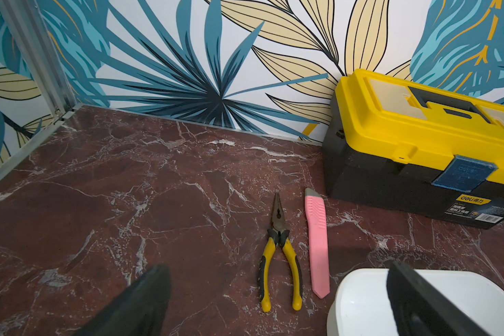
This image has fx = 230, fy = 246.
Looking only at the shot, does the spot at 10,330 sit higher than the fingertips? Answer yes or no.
no
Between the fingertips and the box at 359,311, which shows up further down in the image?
the box at 359,311
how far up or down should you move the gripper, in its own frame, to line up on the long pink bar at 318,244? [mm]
down 194 mm
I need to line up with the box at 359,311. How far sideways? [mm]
right 105 mm
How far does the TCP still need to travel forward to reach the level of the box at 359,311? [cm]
about 10.9 cm
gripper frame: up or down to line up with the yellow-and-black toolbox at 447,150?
down
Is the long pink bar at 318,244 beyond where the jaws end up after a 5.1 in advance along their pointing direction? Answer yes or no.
yes
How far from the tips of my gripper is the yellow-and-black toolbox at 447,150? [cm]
about 33.2 cm
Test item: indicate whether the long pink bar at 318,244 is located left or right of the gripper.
right
